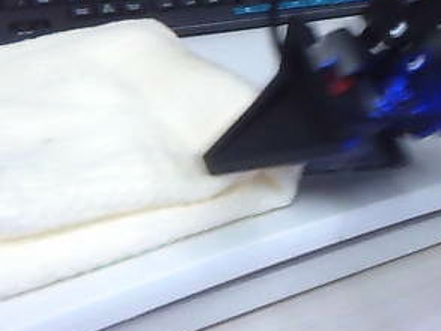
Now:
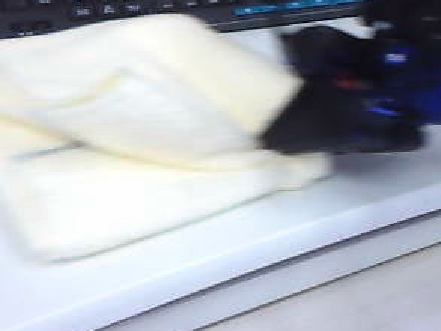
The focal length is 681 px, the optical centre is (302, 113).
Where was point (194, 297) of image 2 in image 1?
[195, 297]
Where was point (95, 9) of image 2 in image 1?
[94, 9]
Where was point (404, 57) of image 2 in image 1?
moved
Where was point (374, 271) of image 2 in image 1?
[374, 271]
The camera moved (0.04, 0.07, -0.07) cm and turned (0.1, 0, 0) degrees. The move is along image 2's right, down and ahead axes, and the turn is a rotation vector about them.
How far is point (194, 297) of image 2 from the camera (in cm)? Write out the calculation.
Match in image 1: (195, 297)
Lens distortion: small
Without the rotation = (195, 297) rotated by (-0.1, 0, 0) degrees = (195, 298)
Shift in x = 195 - 194 = 1 px, too small to triangulate
Depth ≈ 31.6 cm
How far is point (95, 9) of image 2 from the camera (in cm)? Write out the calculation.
Match in image 1: (94, 9)
Lens distortion: small
Without the rotation = (94, 9) rotated by (-0.1, 0, 0) degrees = (94, 10)
Shift in x = 94 - 95 = -1 px, too small to triangulate
Depth ≈ 52.4 cm
